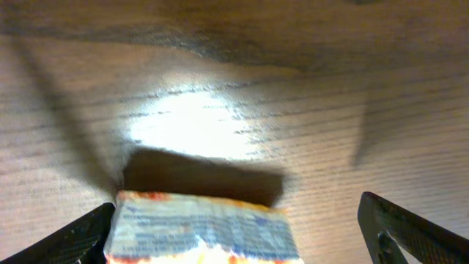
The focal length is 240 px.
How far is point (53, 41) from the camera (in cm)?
6.6
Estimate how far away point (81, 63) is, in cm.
7.0
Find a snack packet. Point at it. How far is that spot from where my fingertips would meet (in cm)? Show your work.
Where the fingertips would meet: at (231, 218), depth ≈ 9.5 cm
Snack packet: at (173, 228), depth ≈ 8.5 cm
Forward = object depth - fingertip depth = 8.5 - 9.5 = -1.0 cm
Right of the fingertips ≈ -2.1 cm
Down from the fingertips ≈ 0.0 cm
Straight-line distance = √(forward² + right² + down²) = √((-1.0)² + (-2.1)² + 0.0²) = 2.3 cm
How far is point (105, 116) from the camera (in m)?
0.080
